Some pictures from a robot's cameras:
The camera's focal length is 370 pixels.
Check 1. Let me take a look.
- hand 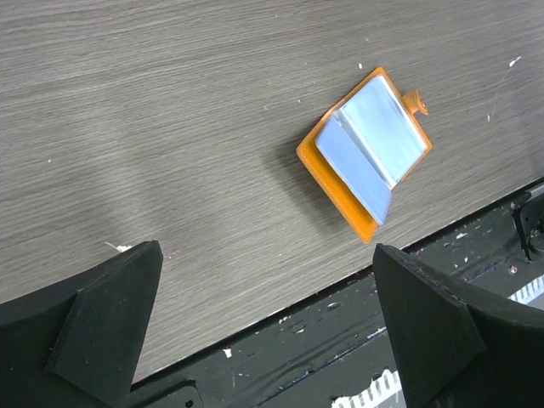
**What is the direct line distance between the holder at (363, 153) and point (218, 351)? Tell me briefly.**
Best guess: 220 millimeters.

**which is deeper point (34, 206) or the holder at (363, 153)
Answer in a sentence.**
The holder at (363, 153) is more distant.

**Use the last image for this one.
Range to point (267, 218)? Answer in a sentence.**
It's 323 millimeters away.

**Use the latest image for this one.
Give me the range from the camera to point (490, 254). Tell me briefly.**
About 429 millimeters.

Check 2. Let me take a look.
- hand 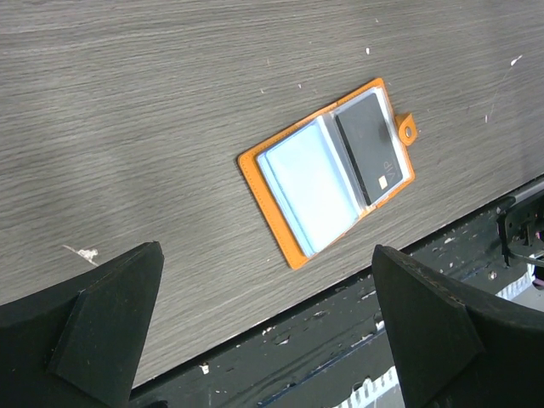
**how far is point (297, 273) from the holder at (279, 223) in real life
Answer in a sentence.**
I get 49 millimeters.

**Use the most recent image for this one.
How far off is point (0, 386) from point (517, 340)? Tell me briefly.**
roughly 88 millimeters

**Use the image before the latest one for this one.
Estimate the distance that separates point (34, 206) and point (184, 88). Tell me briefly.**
Estimated: 141 millimeters.

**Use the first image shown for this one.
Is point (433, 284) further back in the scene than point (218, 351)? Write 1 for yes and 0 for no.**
0

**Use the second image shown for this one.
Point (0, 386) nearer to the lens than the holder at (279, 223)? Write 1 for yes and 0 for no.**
1

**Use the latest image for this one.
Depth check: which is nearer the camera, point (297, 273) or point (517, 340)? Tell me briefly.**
Going with point (517, 340).

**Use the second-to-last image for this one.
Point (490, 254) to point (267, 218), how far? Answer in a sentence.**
It's about 287 millimeters.

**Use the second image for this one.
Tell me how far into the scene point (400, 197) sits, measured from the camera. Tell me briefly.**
357 millimeters or so.

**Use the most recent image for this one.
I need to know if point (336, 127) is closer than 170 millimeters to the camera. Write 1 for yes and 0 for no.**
0

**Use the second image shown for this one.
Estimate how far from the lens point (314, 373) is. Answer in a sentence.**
The depth is 321 millimeters.

